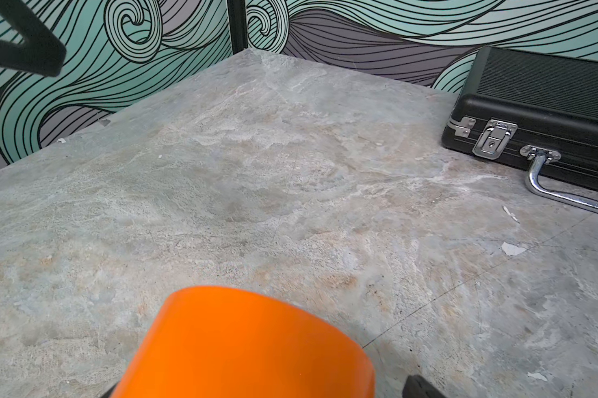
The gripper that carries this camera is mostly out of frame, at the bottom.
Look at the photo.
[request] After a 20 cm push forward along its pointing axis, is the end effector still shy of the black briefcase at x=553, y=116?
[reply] yes
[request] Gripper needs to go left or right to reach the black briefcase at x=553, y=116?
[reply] Right, as far as I can tell.
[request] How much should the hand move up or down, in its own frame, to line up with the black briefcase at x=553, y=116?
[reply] It's 6.5 cm up.
